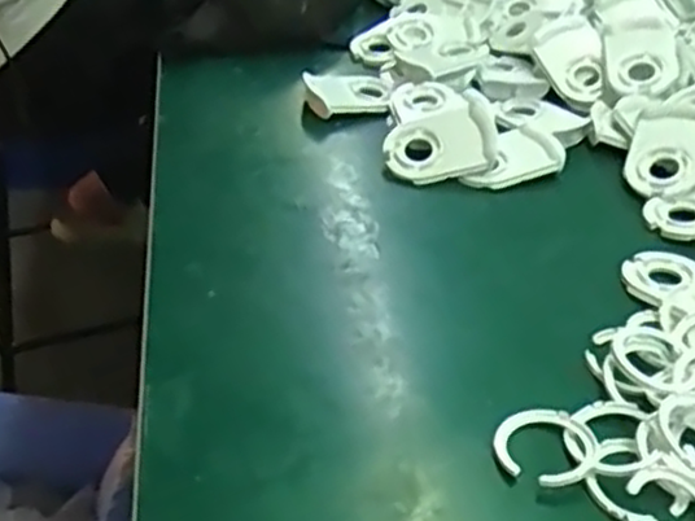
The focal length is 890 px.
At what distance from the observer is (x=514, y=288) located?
591mm

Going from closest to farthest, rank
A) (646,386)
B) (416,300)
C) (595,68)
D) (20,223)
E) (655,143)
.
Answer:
(646,386) → (416,300) → (655,143) → (595,68) → (20,223)

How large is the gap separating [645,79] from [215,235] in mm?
395

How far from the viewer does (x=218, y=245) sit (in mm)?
593

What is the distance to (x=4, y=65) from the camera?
3.828ft

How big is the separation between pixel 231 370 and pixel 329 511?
107 mm

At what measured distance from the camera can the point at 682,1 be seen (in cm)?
87.1

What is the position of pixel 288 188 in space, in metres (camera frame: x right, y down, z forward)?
(-0.044, -0.054, 0.661)

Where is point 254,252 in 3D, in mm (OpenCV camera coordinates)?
(-63, -6, 597)

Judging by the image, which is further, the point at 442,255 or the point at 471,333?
the point at 442,255

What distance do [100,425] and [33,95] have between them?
48.0 cm

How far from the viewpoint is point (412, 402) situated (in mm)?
493

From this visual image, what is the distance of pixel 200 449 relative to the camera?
46.0 centimetres

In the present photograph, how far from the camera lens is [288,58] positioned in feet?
2.723

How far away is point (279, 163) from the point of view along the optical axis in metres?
0.688

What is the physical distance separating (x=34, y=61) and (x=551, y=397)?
90.6 cm

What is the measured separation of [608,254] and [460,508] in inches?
9.72

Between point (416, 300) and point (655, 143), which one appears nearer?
point (416, 300)

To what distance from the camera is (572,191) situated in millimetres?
679

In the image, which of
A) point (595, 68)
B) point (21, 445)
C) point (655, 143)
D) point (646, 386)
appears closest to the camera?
point (646, 386)

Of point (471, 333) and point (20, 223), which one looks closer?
point (471, 333)

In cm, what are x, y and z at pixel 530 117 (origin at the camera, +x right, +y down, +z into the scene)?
(15.4, -12.0, 74.7)

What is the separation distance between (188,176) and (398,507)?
32.0 cm
